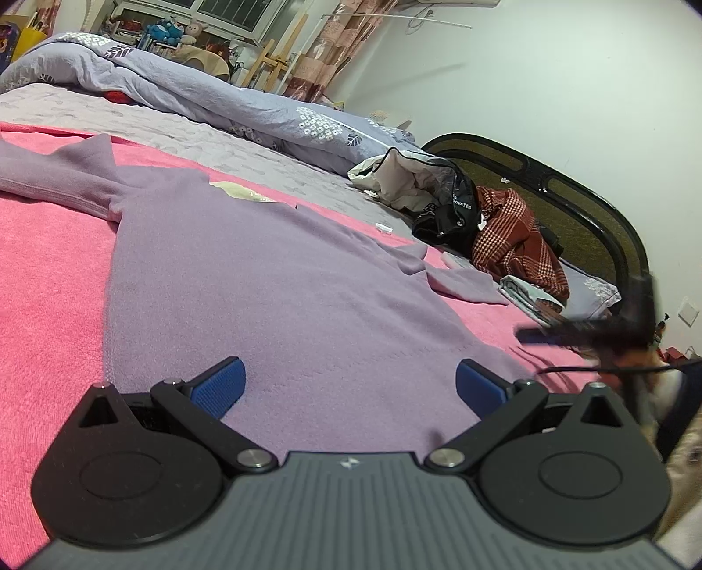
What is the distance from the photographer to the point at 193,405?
0.08 metres

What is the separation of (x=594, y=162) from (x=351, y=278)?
1.53m

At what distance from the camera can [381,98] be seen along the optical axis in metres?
2.22

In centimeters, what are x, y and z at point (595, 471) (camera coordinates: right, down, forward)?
(4.8, 3.7, 4.4)

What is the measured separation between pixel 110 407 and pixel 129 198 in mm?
204

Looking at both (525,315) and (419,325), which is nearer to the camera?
(419,325)

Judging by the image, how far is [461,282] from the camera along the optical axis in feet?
2.01

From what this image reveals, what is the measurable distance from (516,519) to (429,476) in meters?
0.02

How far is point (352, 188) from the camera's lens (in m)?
1.10

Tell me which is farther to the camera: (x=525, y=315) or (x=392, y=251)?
(x=525, y=315)

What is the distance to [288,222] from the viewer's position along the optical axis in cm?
37.4

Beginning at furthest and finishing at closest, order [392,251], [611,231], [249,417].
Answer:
[611,231] > [392,251] > [249,417]

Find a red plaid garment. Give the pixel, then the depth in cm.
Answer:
(517, 245), 98.8 cm

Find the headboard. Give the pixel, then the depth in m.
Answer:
(583,206), 1.135 m

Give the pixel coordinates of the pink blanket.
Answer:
(48,280)

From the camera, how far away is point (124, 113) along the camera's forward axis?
0.55 meters

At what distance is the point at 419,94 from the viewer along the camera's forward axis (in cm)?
197.1

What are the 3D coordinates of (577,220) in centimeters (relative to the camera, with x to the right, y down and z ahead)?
(96.5, -27.6, 115.1)

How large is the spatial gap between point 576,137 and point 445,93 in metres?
0.94

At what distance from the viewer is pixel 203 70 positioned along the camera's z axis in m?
1.33
